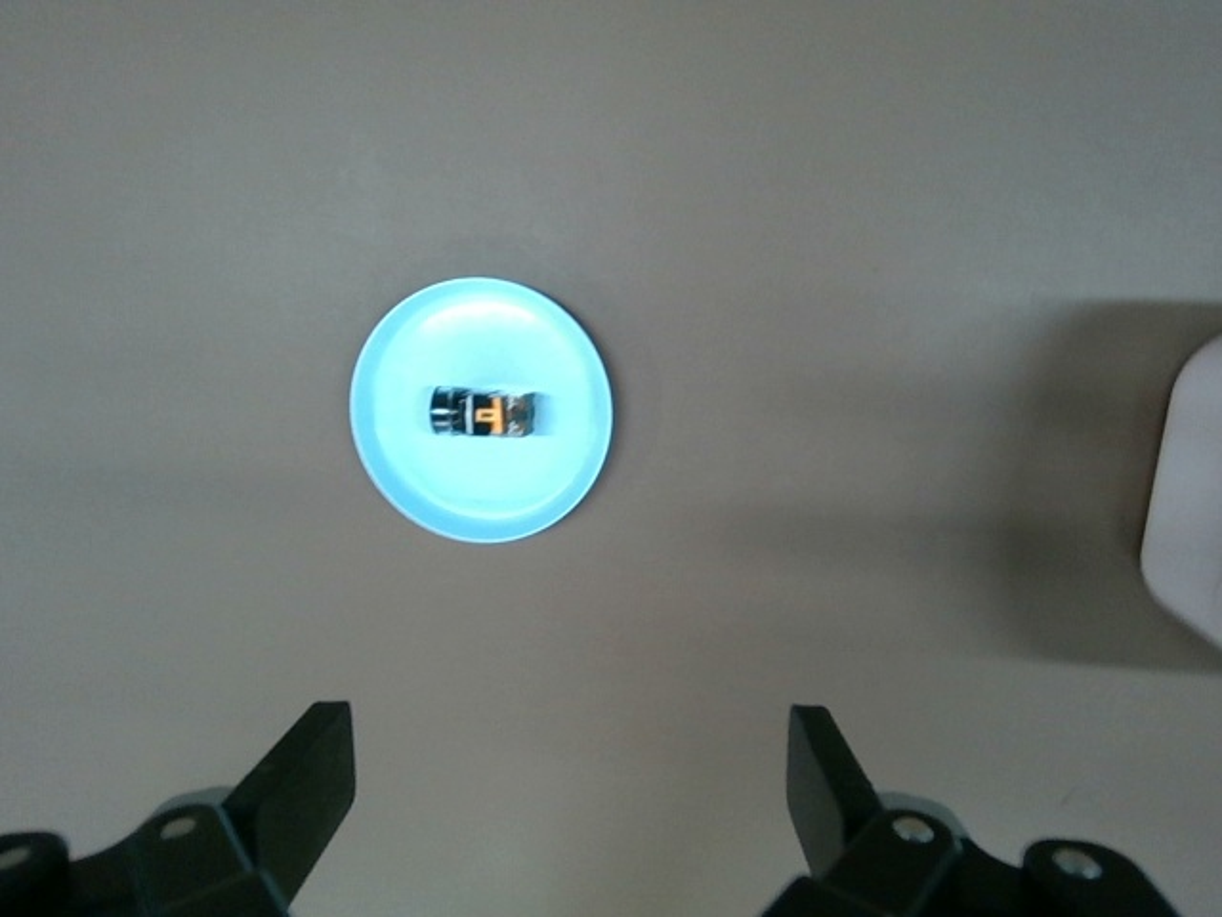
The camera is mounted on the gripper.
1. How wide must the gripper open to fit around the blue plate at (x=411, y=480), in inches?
Roughly 7.3 in
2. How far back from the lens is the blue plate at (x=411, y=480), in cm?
Roughly 53.9 cm
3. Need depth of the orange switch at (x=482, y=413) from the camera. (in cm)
Roughly 49.3 cm
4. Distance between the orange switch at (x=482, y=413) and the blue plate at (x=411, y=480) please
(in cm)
Roughly 8.8 cm
